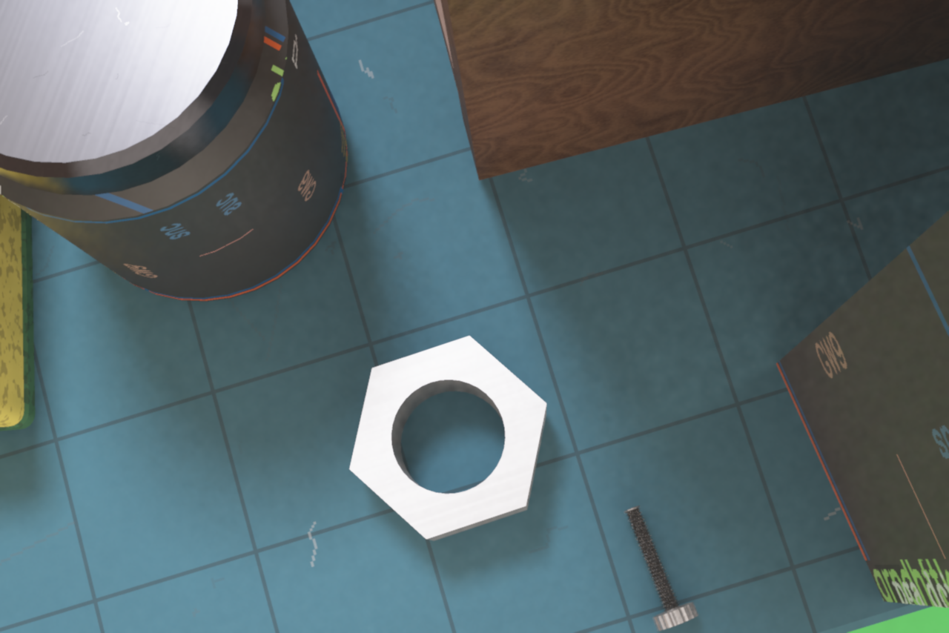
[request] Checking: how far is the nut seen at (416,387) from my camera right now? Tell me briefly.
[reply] 30.1 centimeters from the camera.
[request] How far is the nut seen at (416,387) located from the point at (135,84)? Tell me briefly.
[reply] Around 9.9 centimeters, point to point.
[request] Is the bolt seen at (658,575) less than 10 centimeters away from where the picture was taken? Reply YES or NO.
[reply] NO
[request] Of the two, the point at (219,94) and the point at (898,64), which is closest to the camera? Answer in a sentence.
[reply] Pretty sure it's the point at (219,94).
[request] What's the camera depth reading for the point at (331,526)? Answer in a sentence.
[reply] It's about 31.7 centimeters away.
